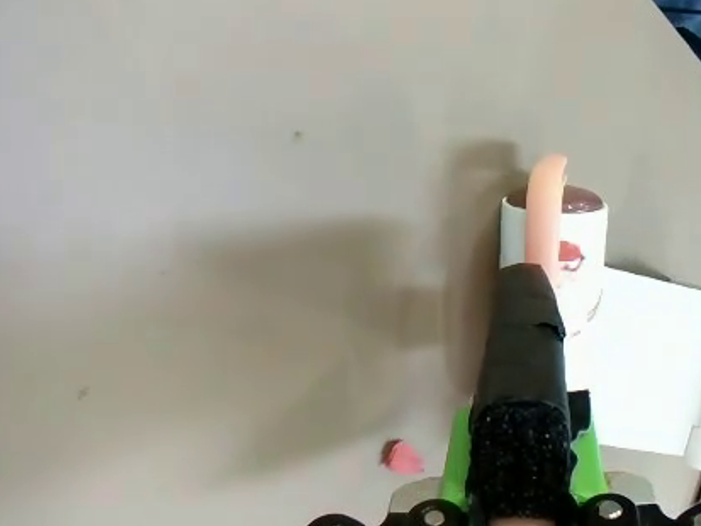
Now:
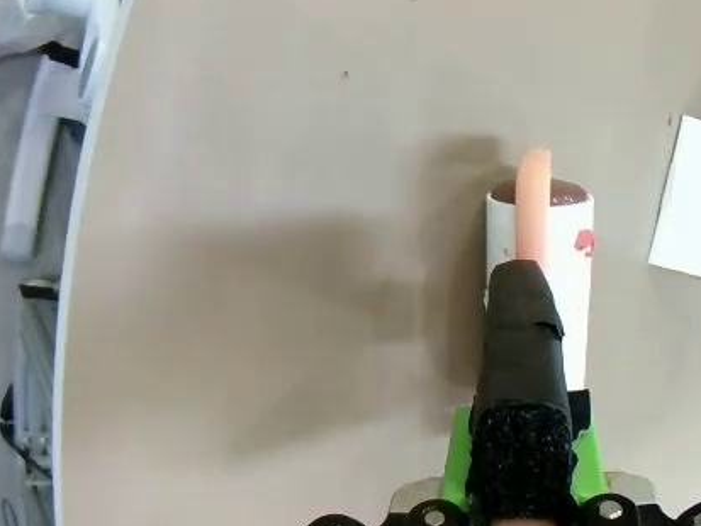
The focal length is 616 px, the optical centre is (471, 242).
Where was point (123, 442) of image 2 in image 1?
out of view
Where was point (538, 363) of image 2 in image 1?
on the gripper
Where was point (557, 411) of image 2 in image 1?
on the gripper
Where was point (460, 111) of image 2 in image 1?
[243, 376]
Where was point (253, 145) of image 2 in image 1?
out of view
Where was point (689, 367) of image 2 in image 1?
hidden
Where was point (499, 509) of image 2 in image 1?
on the gripper
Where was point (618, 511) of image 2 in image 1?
on the gripper
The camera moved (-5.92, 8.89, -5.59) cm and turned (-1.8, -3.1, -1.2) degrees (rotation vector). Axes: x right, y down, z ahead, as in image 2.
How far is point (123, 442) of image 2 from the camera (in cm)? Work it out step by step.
Match in image 1: out of view, so can't triangulate
Depth by eye ≈ 16.8 cm
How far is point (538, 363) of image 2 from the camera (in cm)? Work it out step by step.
Match in image 1: it moves with the camera, so can't triangulate
Depth by eye ≈ 13.6 cm
